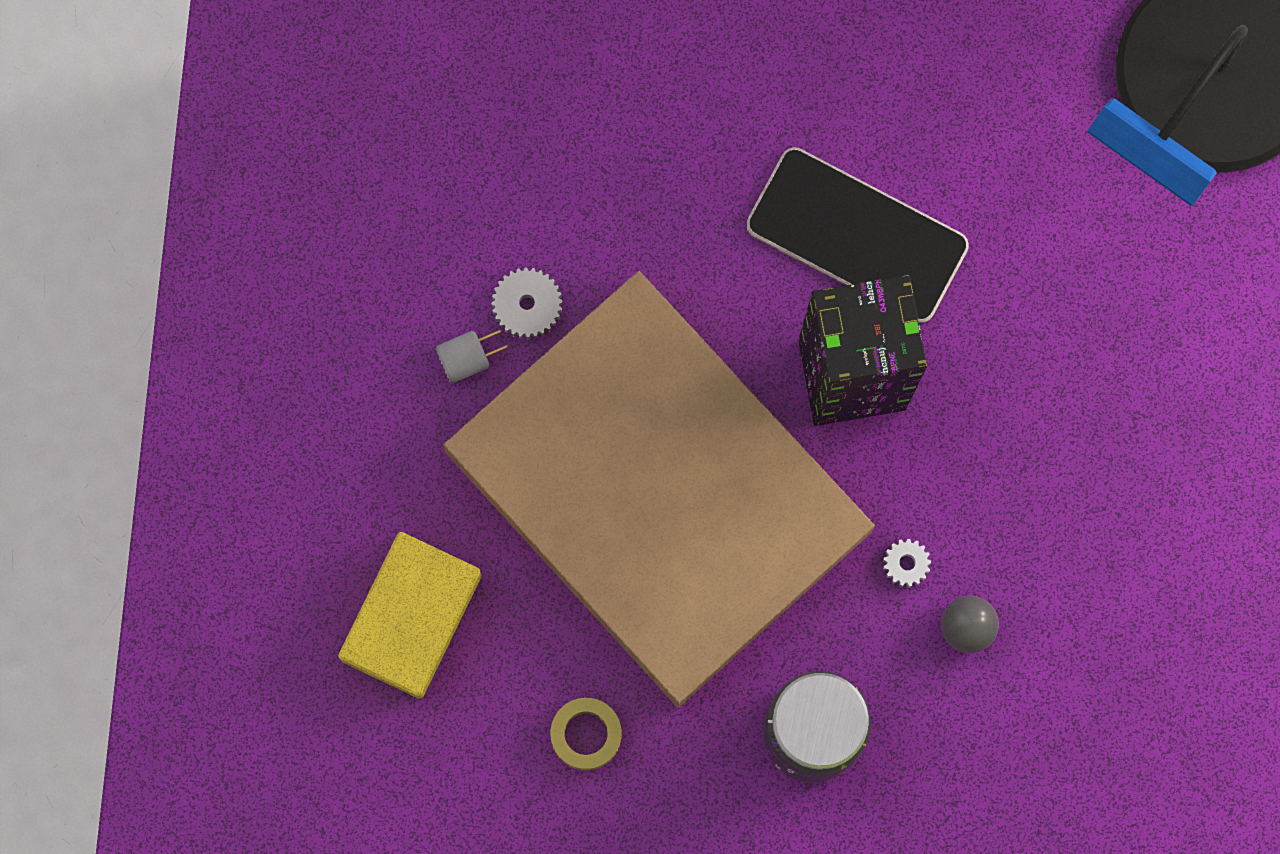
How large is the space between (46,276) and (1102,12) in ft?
4.193

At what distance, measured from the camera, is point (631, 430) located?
2.839m

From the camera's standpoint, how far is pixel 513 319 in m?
2.882

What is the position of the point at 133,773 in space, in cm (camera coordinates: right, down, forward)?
(-37.5, 25.6, 283.7)

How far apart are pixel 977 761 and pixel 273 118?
0.719m

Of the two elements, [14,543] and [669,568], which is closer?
[669,568]

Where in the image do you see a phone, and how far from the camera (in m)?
(854, 230), 2.899 m

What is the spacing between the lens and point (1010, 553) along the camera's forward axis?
9.415 ft

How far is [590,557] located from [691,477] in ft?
0.313

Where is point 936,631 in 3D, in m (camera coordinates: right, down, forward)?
(0.221, 0.152, 2.860)

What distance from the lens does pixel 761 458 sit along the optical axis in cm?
283.7

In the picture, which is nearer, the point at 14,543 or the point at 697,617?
the point at 697,617

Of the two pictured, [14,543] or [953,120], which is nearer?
[953,120]

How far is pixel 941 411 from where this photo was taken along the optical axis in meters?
2.886

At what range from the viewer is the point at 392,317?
289.3 cm

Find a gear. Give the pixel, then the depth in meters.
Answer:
(912, 553), 2.858 meters

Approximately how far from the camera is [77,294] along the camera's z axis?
3783 millimetres

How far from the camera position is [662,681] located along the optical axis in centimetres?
281.0

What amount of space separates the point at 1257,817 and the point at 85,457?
4.533 ft
